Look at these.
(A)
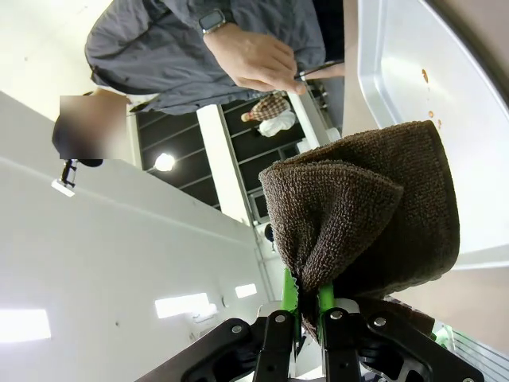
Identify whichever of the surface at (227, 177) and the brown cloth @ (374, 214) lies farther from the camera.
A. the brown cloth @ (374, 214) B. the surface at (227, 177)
B. the surface at (227, 177)
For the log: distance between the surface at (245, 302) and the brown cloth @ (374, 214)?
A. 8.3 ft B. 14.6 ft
B. 14.6 ft
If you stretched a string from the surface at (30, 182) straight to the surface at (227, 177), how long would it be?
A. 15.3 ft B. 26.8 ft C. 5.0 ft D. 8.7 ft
A. 15.3 ft
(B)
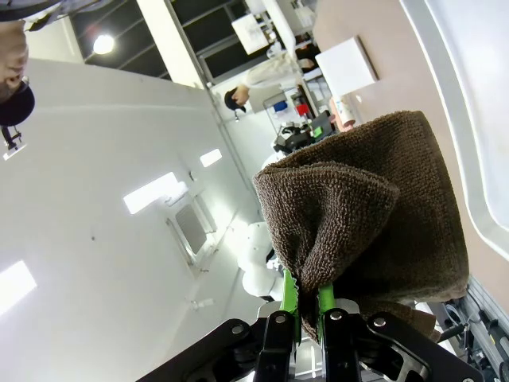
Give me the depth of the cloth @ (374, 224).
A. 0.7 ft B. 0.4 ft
B. 0.4 ft
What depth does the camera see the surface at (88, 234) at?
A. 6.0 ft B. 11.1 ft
A. 6.0 ft
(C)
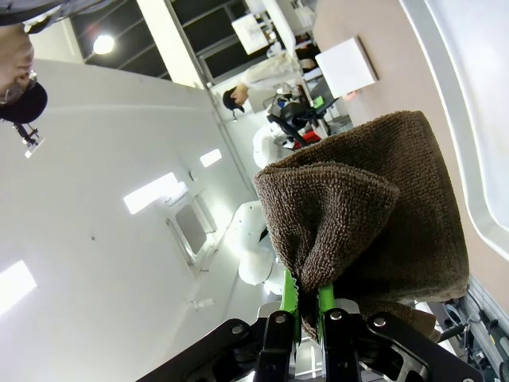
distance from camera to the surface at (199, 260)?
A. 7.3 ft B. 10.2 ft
B. 10.2 ft
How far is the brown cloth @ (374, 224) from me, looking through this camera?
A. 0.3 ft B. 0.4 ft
B. 0.4 ft
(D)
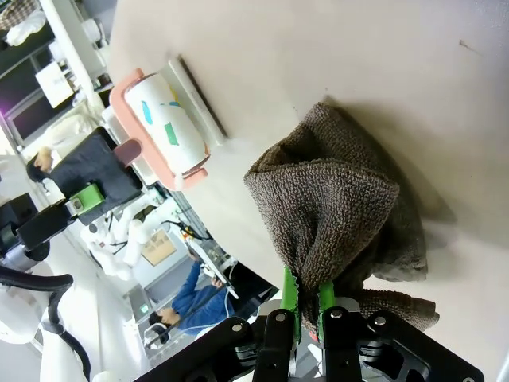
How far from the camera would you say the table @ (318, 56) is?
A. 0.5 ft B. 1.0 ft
A. 0.5 ft
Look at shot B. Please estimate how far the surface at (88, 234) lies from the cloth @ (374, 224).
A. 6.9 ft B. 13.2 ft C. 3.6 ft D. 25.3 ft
A. 6.9 ft
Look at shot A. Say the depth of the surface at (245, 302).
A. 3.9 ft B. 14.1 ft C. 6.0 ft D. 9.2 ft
B. 14.1 ft
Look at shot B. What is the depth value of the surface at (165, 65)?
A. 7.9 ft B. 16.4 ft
B. 16.4 ft
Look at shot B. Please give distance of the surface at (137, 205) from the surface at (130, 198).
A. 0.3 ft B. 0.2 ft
A. 0.3 ft
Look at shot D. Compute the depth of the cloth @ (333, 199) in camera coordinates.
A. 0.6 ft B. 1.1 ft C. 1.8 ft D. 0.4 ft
D. 0.4 ft
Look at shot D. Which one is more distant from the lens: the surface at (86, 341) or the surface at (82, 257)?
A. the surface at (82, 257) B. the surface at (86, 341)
A. the surface at (82, 257)
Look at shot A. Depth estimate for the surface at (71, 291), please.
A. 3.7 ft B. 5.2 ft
B. 5.2 ft
